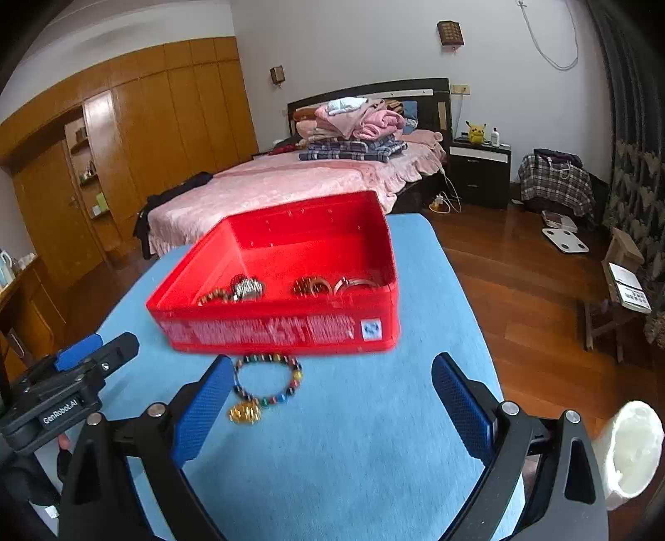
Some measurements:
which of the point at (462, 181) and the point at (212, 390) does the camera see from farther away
the point at (462, 181)

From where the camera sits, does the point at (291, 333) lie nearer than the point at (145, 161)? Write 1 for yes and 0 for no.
1

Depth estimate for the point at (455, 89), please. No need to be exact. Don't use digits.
five feet

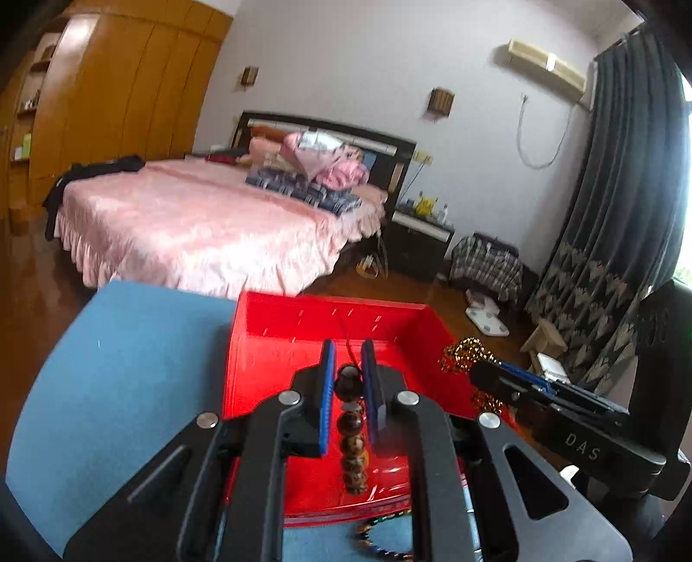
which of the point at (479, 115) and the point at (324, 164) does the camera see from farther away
the point at (479, 115)

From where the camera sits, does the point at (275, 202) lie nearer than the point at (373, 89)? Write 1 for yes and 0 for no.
1

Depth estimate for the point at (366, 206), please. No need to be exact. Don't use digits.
six feet

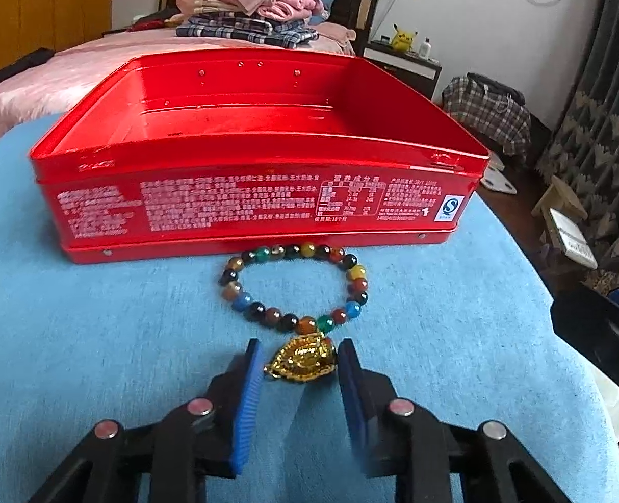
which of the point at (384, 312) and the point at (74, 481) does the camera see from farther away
the point at (384, 312)

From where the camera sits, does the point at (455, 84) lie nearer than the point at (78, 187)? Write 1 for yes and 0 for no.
0

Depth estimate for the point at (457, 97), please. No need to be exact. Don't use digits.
five feet

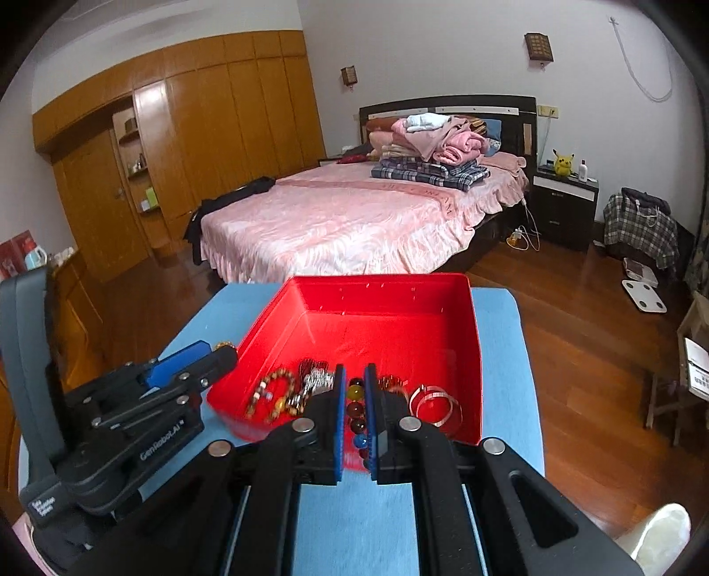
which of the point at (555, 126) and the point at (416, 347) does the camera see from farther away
the point at (555, 126)

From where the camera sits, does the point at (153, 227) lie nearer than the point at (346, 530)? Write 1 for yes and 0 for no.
0

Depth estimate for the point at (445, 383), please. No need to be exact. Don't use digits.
one foot

